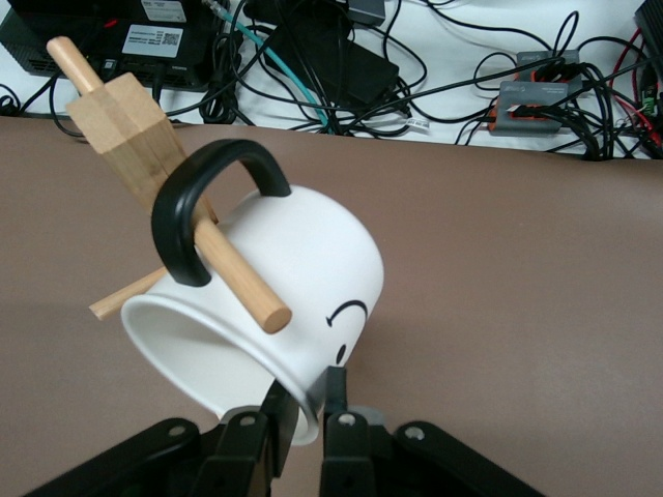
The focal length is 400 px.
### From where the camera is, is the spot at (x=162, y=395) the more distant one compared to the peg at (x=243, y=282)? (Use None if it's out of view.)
yes

